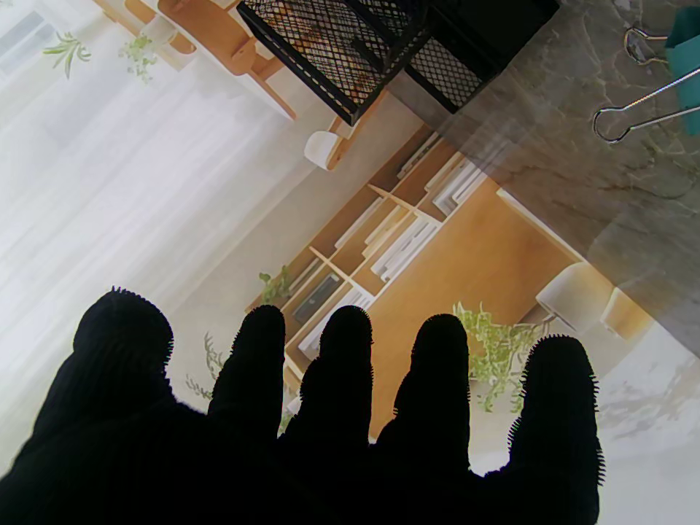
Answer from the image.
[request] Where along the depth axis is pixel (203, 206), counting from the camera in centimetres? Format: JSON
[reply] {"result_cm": 50.4}
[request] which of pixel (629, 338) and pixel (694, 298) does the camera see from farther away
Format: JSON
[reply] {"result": "pixel (629, 338)"}
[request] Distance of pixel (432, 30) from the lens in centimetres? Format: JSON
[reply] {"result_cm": 24.5}
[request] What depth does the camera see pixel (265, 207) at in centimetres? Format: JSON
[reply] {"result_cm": 50.8}
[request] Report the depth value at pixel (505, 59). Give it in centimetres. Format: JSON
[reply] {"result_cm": 21.6}
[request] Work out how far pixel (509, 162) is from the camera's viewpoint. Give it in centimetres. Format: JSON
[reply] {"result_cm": 43.1}
